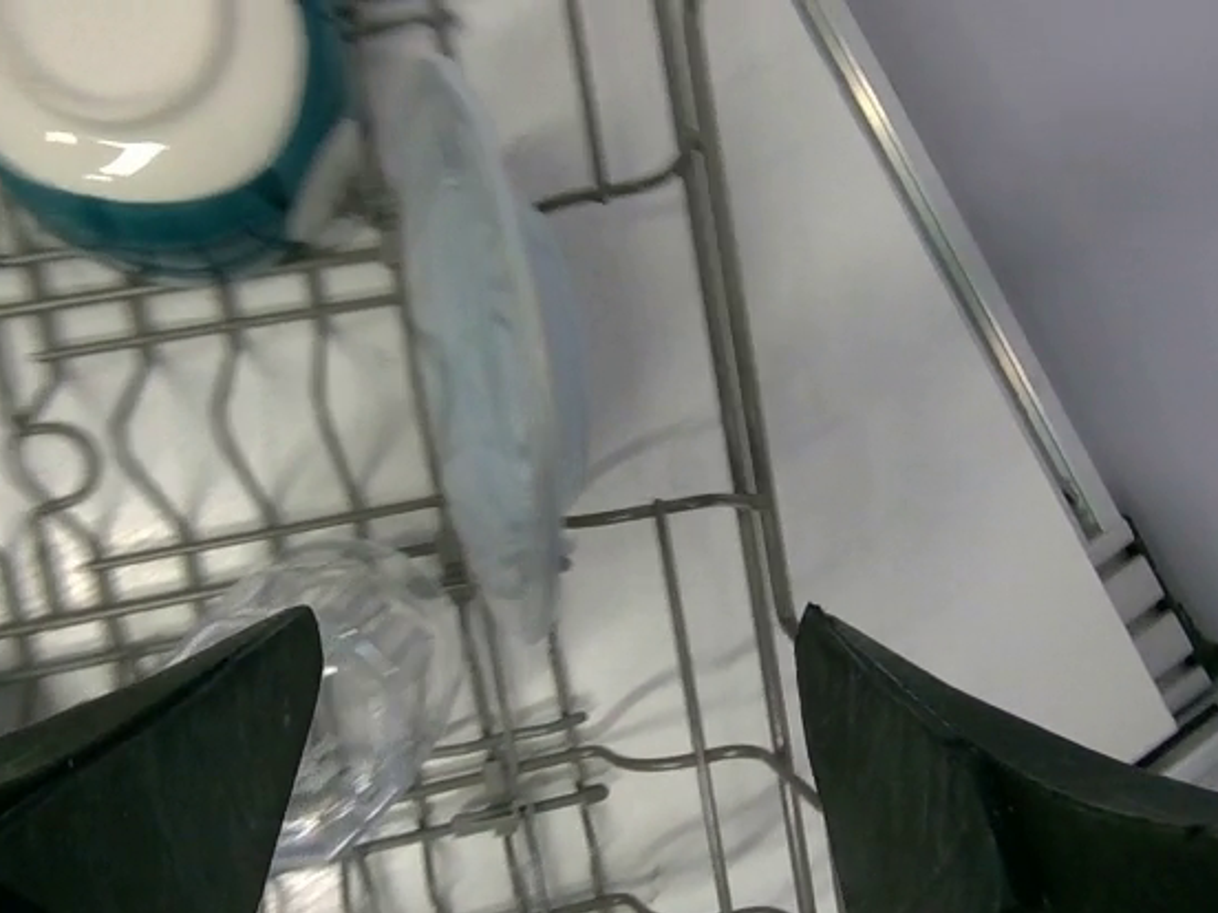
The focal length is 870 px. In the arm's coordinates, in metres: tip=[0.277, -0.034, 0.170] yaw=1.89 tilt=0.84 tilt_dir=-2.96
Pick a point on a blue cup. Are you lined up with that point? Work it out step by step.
Blue cup: at (270, 208)
Spot straight below the gripper: (530, 593)
Gap right in the picture ~ -0.070 m
Gap up in the picture ~ 0.105 m
Picture right, in the arm's axes = (cos(yaw), sin(yaw)) = (cos(1.89), sin(1.89)) = (-0.314, 0.949)
Picture up, in the arm's axes = (-sin(yaw), cos(yaw)) = (-0.949, -0.314)
Move = gap right * picture right + gap up * picture up = -0.070 * (-0.314, 0.949) + 0.105 * (-0.949, -0.314) = (-0.078, -0.099) m
New position = tip + move = (0.277, -0.034) + (-0.078, -0.099) = (0.199, -0.133) m
Distance to move = sqrt((-0.078)**2 + (-0.099)**2) = 0.126 m
Lined up (within 0.02 m)? 0.126 >= 0.02, so no
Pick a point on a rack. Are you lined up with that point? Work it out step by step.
Rack: at (98, 442)
Spot straight below the gripper: (530, 593)
Gap right in the picture ~ -0.136 m
Gap up in the picture ~ 0.041 m
Picture right, in the arm's axes = (cos(yaw), sin(yaw)) = (cos(1.89), sin(1.89)) = (-0.314, 0.949)
Picture up, in the arm's axes = (-sin(yaw), cos(yaw)) = (-0.949, -0.314)
Move = gap right * picture right + gap up * picture up = -0.136 * (-0.314, 0.949) + 0.041 * (-0.949, -0.314) = (0.004, -0.142) m
New position = tip + move = (0.277, -0.034) + (0.004, -0.142) = (0.281, -0.176) m
Distance to move = sqrt(0.004**2 + (-0.142)**2) = 0.142 m
Lined up (within 0.02 m)? 0.142 >= 0.02, so no
